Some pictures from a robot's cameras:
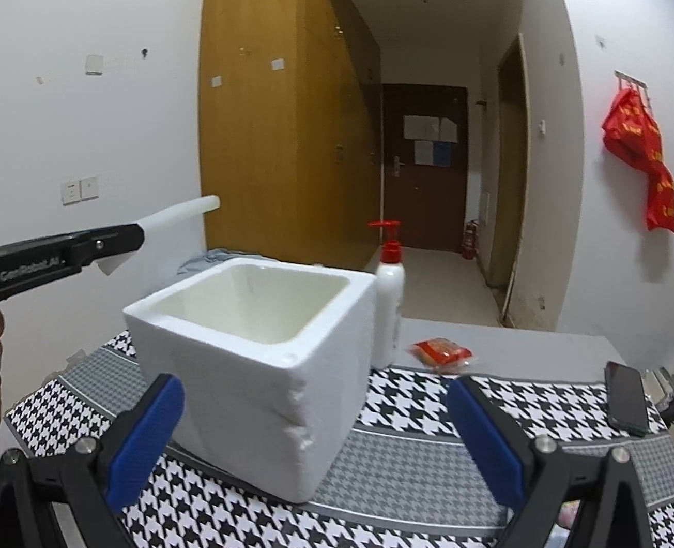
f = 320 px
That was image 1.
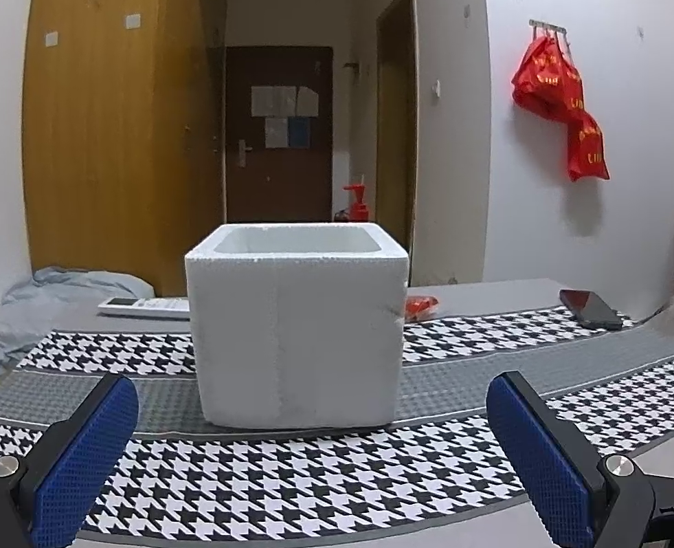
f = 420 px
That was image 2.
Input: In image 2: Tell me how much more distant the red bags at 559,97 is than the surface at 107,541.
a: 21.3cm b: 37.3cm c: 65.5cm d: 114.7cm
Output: d: 114.7cm
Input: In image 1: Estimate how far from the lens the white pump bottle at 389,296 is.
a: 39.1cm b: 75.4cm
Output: a: 39.1cm
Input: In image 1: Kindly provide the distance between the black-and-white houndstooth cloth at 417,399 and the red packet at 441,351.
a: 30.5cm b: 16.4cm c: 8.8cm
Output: c: 8.8cm
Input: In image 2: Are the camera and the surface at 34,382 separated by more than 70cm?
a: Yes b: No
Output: b: No
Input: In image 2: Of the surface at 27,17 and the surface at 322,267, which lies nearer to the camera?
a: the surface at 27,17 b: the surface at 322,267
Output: b: the surface at 322,267
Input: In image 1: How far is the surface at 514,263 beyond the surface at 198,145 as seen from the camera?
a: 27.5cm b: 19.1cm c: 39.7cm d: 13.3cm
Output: c: 39.7cm
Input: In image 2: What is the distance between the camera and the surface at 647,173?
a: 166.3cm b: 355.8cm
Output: a: 166.3cm
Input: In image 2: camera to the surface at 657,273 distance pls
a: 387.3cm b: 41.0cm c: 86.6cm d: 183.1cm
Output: d: 183.1cm
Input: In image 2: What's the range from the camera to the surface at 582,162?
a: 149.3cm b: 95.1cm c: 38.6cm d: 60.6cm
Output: a: 149.3cm
